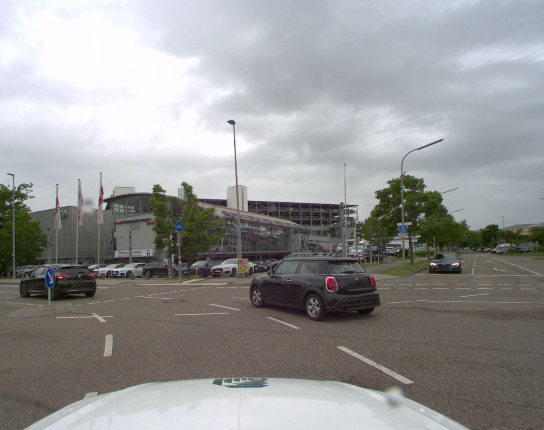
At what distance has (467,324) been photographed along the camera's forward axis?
673 centimetres

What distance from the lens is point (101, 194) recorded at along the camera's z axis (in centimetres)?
2678

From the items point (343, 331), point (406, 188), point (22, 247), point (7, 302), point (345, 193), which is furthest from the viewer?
point (22, 247)

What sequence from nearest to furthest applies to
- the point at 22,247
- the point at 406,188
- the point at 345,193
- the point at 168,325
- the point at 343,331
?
the point at 343,331
the point at 168,325
the point at 345,193
the point at 406,188
the point at 22,247

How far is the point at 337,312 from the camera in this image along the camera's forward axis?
824 centimetres

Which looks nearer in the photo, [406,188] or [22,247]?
[406,188]

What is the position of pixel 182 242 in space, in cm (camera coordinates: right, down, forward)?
(-555, 168, 1993)

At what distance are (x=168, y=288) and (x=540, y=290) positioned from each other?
1533cm

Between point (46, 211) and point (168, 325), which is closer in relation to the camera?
point (168, 325)

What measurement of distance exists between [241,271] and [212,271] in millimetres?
3826

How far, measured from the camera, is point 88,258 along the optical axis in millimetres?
58892

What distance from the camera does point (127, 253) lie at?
158 feet

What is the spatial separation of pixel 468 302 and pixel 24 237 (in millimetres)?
37437

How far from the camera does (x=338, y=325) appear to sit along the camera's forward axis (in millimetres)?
6697

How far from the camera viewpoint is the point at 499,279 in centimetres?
1788

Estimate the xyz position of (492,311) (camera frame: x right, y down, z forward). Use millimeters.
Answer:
(5106, 2265, 8245)

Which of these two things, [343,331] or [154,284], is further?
[154,284]

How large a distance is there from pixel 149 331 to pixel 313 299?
142 inches

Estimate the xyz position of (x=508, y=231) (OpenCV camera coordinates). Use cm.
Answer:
(5224, 403, 8110)

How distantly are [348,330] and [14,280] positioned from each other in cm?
3405

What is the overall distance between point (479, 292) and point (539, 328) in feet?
20.6

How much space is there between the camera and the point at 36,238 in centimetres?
3257

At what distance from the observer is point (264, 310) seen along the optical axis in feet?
28.7
